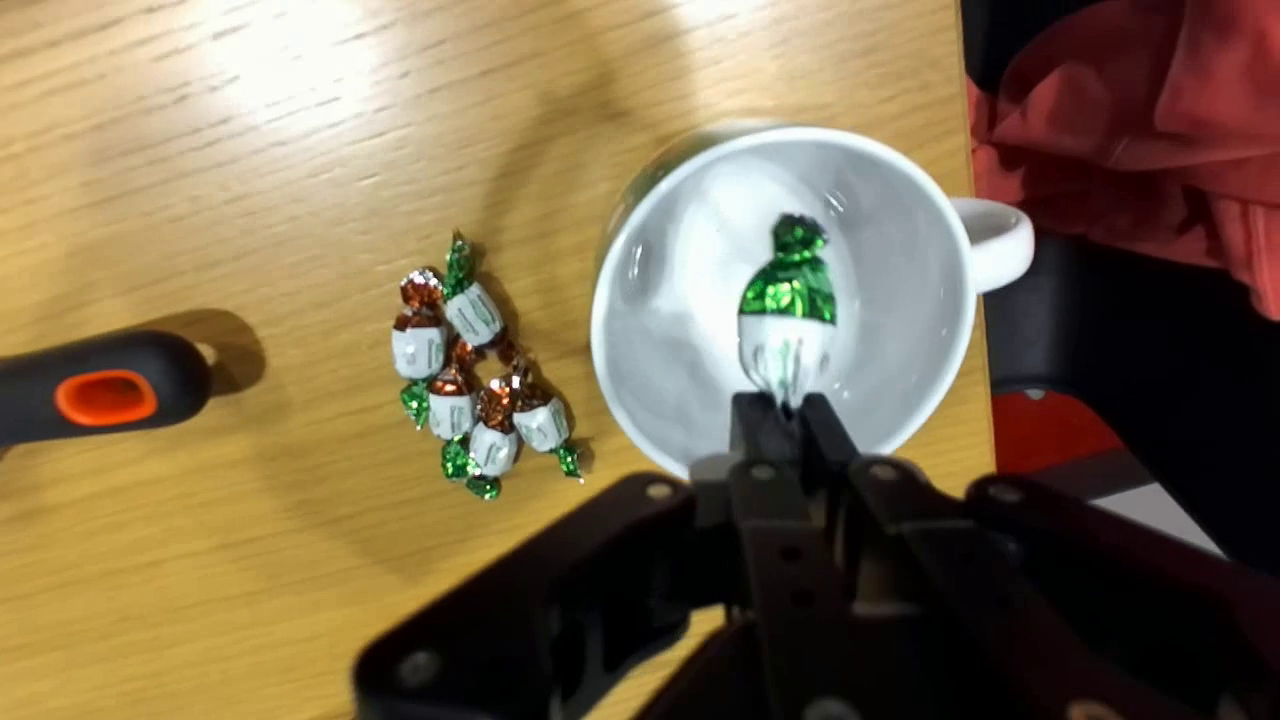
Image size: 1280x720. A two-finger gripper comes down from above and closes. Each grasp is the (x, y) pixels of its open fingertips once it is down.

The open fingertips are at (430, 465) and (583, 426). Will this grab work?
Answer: Yes

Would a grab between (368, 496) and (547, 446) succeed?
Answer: No

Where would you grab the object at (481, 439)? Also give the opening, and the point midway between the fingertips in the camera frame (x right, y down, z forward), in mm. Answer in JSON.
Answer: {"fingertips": [[370, 369], [530, 296]], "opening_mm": 73, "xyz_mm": [-80, -12, 298]}

